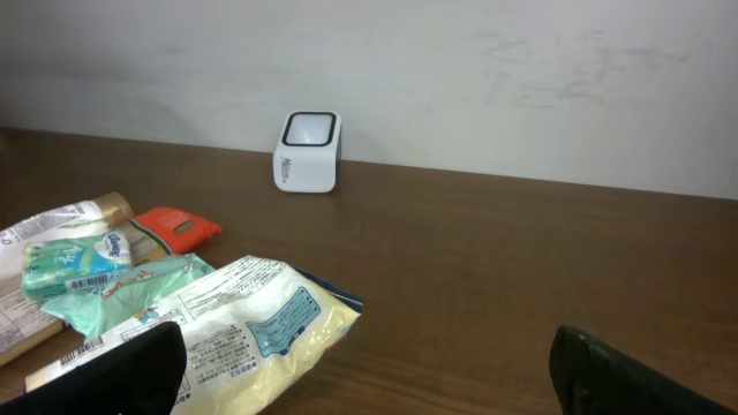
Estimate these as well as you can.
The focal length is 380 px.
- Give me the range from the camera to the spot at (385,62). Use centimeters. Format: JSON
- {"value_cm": 57.3}
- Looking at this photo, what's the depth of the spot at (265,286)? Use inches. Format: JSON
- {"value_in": 12.4}
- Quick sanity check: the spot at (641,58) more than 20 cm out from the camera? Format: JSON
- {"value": true}
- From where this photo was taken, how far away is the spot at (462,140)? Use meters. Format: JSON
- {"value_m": 0.597}
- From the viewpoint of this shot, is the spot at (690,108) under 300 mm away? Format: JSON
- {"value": false}
